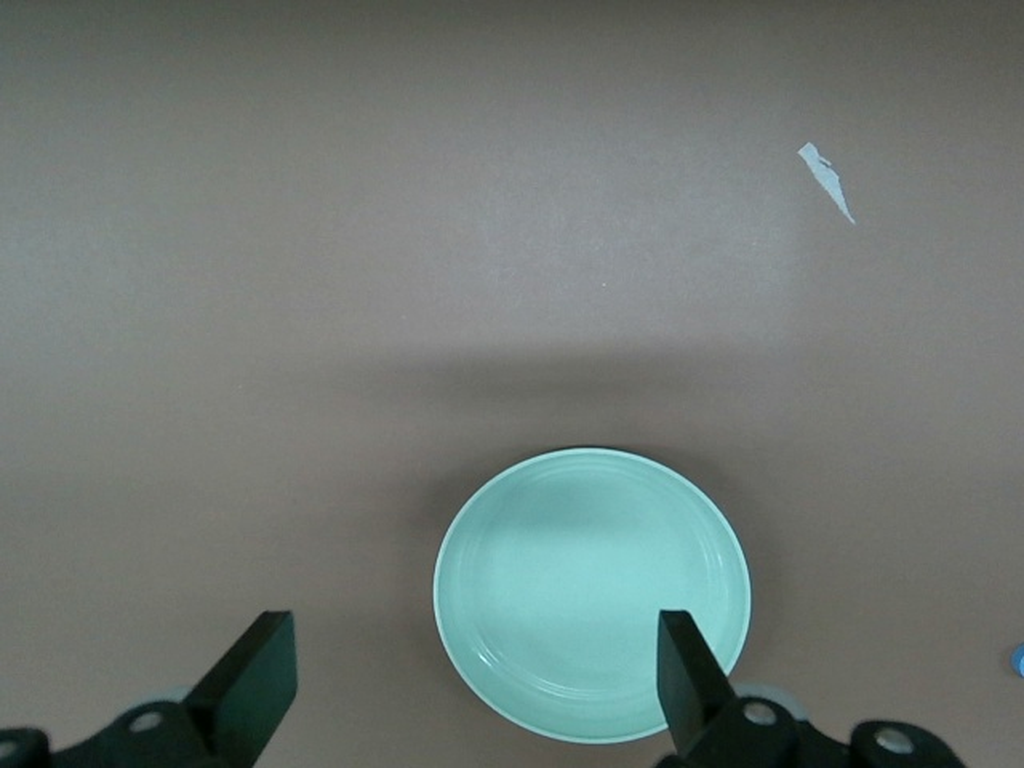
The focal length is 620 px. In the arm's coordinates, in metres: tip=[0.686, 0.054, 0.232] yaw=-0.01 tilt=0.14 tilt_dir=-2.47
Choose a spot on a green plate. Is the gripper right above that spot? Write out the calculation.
Green plate: at (564, 559)
Spot straight below the gripper: (540, 423)
Error right in the image ≈ 0.016 m
Error up in the image ≈ -0.090 m
Image right, in the arm's axes = (cos(yaw), sin(yaw)) = (cos(-0.01), sin(-0.01)) = (1.000, -0.010)
Image up, in the arm's axes = (-sin(yaw), cos(yaw)) = (0.010, 1.000)
Move = error right × image right + error up × image up = 0.016 × (1.000, -0.010) + (-0.090) × (0.010, 1.000) = (0.015, -0.090) m
Goal = tip + move = (0.686, 0.054) + (0.015, -0.090) = (0.701, -0.036) m
Length of the move = √(0.015² + (-0.090)²) = 0.091 m
Lined up (within 0.02 m)? 0.091 ≥ 0.02, so no
